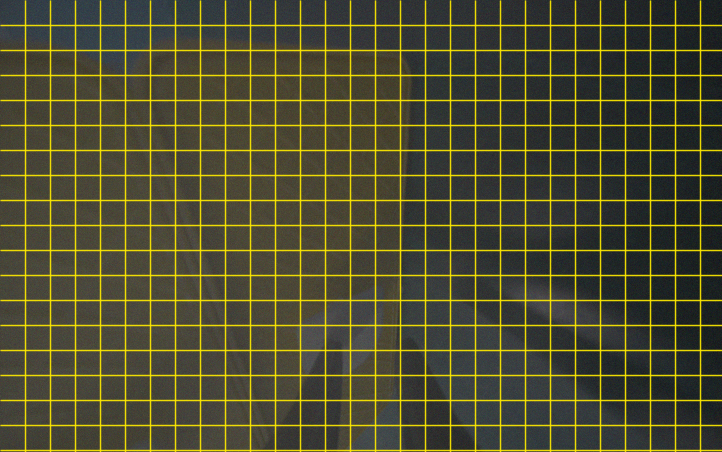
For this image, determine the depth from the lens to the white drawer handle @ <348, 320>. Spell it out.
ninety-two millimetres
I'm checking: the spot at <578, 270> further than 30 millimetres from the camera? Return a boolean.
true
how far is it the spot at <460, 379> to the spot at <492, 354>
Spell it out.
twenty-seven millimetres
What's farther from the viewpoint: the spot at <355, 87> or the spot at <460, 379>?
the spot at <460, 379>
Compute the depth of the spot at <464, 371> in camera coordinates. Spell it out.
one hundred thirteen millimetres
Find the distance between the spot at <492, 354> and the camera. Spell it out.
ninety-nine millimetres
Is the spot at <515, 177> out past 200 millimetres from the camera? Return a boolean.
false
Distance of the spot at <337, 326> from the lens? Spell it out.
ninety millimetres
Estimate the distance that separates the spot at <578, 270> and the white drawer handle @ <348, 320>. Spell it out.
seventy-one millimetres
